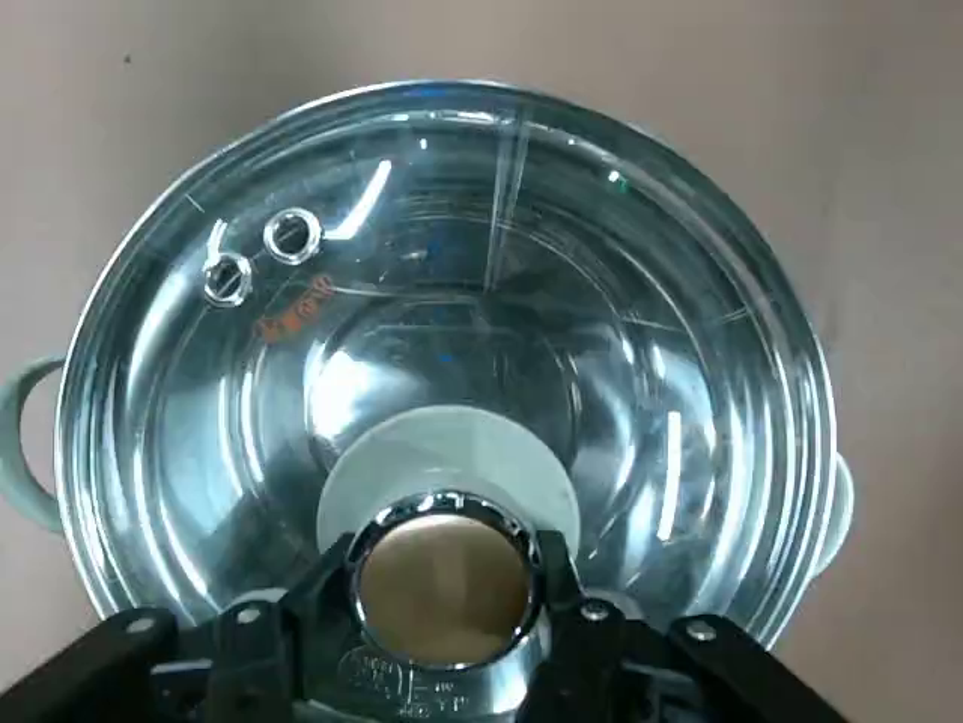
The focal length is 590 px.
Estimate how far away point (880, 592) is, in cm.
35.7
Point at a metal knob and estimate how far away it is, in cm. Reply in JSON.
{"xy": [446, 579], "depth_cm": 13.0}
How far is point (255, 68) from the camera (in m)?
0.28
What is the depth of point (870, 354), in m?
0.33
